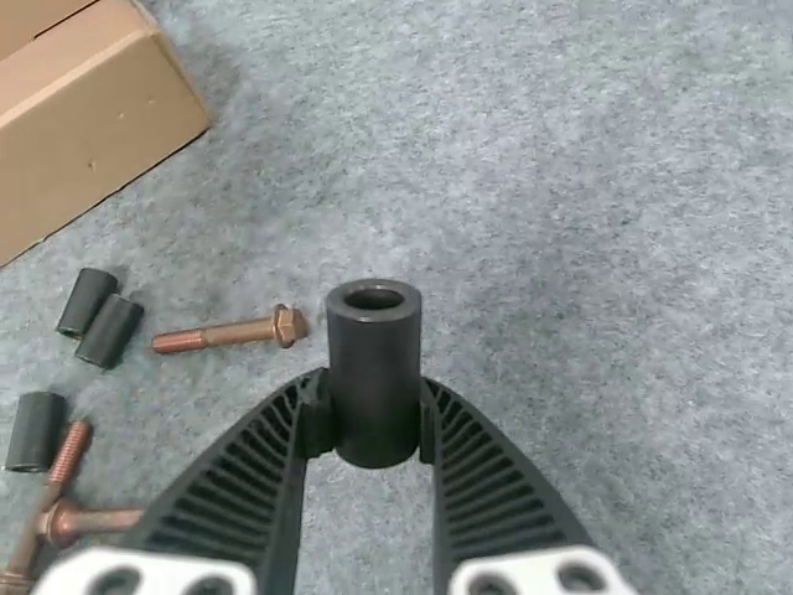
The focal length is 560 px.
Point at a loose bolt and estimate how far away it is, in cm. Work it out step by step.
Position in the image: (229, 332)
Edge pixels: (169, 332), (306, 325)
Span in pixels = sqrt((306 - 169)**2 + (332 - 325)**2) = 137 px
Physical span ~ 6.9 cm
Distance from the camera = focal length * physical span / span in pixels = 560 * 6.9 / 137 = 28.2 cm
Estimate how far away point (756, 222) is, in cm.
24.9
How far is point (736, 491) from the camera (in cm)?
20.5
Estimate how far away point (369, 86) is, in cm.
32.8
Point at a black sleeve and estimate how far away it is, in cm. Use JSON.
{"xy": [373, 373], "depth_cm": 11.2}
